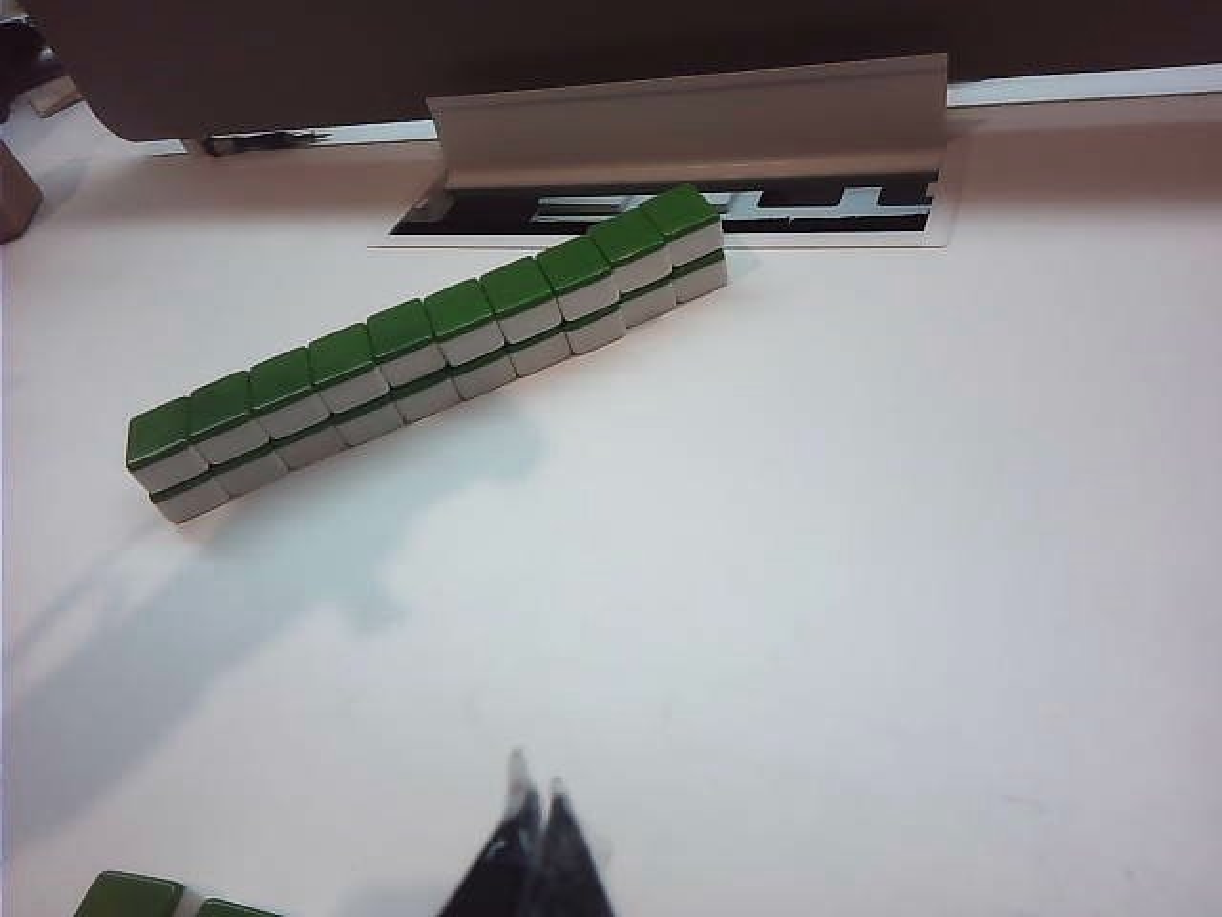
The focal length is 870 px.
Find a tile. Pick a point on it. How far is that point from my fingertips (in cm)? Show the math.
Where the fingertips would meet: pixel (540, 794), depth: about 9.6 cm
Tile: pixel (163, 459), depth: about 43.7 cm
Ahead = object depth - fingertip depth = 43.7 - 9.6 = 34.1 cm
Right of the fingertips: about -22.1 cm
Down from the fingertips: about -3.5 cm
Straight-line distance = sqrt(ahead^2 + right^2 + down^2) = sqrt(34.1^2 + (-22.1)^2 + (-3.5)^2) = 40.8 cm
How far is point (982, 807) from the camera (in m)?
0.272
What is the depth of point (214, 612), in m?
0.412
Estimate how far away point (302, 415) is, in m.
0.451
